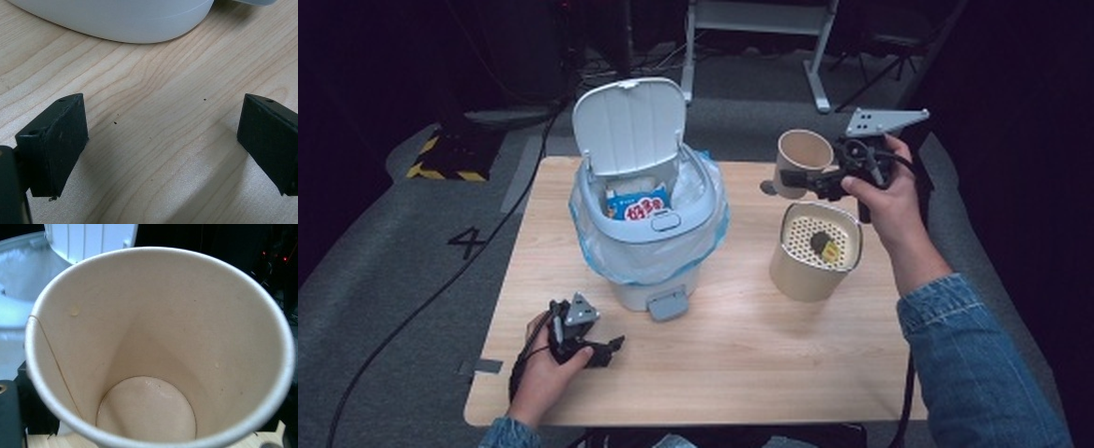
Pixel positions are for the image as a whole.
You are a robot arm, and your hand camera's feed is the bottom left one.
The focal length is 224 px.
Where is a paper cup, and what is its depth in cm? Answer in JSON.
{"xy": [153, 350], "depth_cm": 15.1}
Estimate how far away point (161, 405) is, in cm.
14.4
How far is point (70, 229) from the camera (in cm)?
30.1
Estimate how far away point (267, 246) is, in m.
1.628
